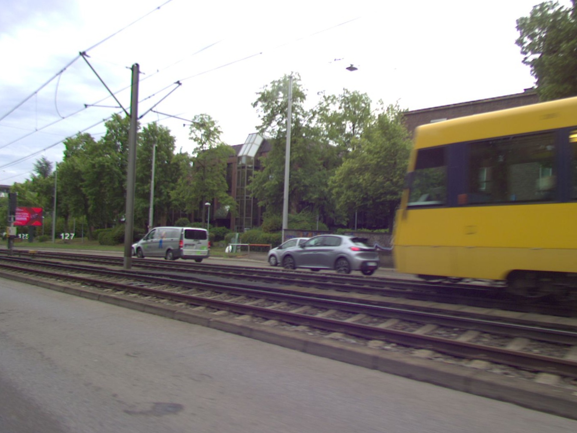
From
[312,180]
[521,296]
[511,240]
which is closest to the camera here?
[511,240]

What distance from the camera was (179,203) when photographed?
47914 millimetres

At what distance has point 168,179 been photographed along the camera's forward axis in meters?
48.5

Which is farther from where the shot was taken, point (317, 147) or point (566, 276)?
point (317, 147)

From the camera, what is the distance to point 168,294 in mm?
11272

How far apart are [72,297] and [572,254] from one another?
405 inches

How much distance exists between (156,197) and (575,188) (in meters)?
45.3

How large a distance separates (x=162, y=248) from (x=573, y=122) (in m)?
20.0

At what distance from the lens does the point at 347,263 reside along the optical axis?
46.8 feet

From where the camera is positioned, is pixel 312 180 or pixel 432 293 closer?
pixel 432 293

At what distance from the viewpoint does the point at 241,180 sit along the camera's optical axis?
1843 inches

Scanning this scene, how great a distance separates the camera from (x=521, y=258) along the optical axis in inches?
275

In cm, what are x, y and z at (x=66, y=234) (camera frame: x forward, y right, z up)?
(6771, -3381, -271)

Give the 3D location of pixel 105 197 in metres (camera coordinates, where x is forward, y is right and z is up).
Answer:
(51.86, -21.42, 2.18)

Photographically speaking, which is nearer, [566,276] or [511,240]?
[566,276]

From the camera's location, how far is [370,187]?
22494 millimetres

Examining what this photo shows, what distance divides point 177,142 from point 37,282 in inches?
1493

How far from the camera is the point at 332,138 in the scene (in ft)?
117

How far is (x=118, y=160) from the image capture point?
168 feet

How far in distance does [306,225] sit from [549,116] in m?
26.2

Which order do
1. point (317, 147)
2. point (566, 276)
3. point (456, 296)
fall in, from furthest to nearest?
point (317, 147) → point (456, 296) → point (566, 276)

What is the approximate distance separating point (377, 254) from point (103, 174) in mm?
47462

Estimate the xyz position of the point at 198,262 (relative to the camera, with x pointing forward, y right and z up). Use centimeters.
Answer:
(2147, -441, -219)
